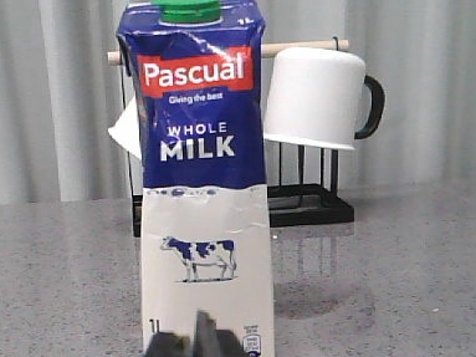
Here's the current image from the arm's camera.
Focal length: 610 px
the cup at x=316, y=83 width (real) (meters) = 0.086
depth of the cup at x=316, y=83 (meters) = 0.559
